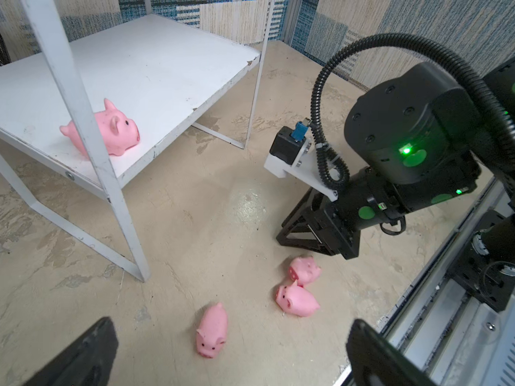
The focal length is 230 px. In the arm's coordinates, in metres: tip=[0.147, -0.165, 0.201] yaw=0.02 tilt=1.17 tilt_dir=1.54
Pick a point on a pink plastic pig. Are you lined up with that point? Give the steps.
Pink plastic pig: pixel (211, 333)
Where the gripper would land if lowered vertically: (211, 380)
Offset right in the image ≈ -0.003 m
Offset up in the image ≈ 0.036 m
Image right, in the arm's axes = (cos(yaw), sin(yaw)) = (cos(0.02), sin(0.02)) = (1.000, 0.020)
Image up, in the arm's axes = (-sin(yaw), cos(yaw)) = (-0.020, 1.000)
Move = offset right × image right + offset up × image up = -0.003 × (1.000, 0.020) + 0.036 × (-0.020, 1.000) = (-0.004, 0.036) m
New position = tip + move = (0.147, -0.165) + (-0.004, 0.036) = (0.143, -0.129) m
Length of the move = √((-0.004)² + 0.036²) = 0.036 m
Lined up (within 0.02 m)? 0.036 ≥ 0.02, so no
